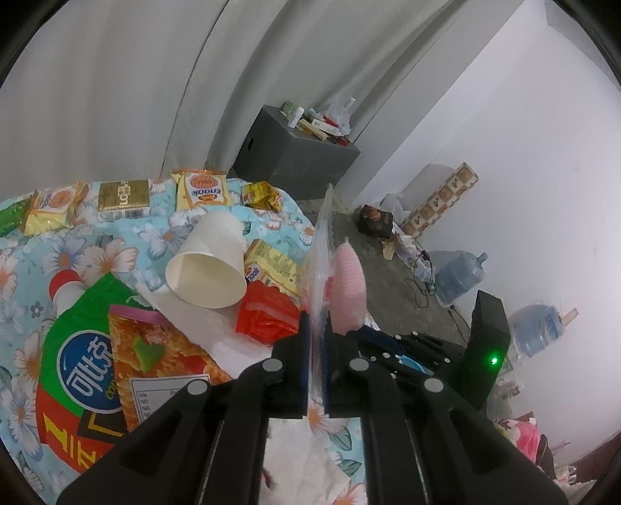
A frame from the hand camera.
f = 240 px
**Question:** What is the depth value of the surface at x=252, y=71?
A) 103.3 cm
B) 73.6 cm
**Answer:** B

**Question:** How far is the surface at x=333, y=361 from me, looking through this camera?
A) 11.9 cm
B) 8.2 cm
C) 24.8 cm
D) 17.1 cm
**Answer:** B

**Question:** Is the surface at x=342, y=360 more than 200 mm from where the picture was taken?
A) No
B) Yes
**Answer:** A

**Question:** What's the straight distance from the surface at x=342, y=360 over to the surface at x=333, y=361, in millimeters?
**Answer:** 3 mm

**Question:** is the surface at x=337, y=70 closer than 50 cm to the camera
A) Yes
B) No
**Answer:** B

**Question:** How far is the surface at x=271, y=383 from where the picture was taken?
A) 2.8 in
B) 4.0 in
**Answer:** A

